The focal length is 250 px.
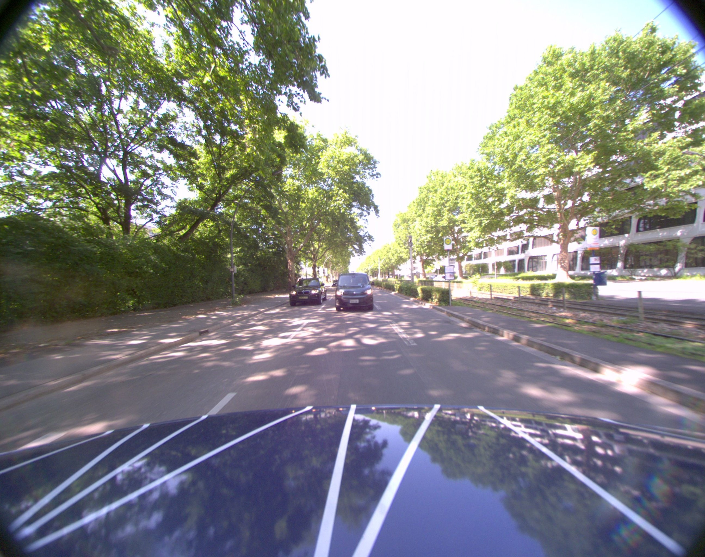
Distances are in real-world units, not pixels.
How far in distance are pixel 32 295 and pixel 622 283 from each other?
36.0 meters

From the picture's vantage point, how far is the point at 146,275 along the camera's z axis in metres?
12.7

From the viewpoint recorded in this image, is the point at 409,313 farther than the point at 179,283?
No

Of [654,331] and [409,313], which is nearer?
[654,331]

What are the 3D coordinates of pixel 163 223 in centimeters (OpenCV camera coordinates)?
(-1203, -366, 1563)

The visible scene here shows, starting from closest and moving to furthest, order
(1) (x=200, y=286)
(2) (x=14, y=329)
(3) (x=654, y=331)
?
(3) (x=654, y=331), (2) (x=14, y=329), (1) (x=200, y=286)

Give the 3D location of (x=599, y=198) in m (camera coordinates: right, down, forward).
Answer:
(23.33, -7.83, 23.51)

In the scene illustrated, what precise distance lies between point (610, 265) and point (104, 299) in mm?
50908

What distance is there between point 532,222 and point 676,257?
39.4ft

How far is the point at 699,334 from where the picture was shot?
6407 mm

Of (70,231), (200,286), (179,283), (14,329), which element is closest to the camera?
(14,329)

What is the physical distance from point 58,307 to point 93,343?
452cm

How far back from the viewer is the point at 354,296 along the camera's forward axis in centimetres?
1108

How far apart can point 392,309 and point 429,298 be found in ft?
9.51

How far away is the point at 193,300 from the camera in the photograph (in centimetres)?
1648

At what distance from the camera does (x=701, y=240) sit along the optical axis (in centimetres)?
2473

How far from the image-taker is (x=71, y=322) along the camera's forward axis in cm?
962

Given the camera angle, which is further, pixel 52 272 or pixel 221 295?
pixel 221 295

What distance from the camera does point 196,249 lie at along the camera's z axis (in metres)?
17.0

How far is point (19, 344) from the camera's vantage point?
22.8 feet

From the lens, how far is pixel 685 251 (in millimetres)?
22178

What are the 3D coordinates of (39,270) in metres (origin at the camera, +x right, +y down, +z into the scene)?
(-10.49, -0.37, 8.26)

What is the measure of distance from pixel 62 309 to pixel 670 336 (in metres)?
18.6
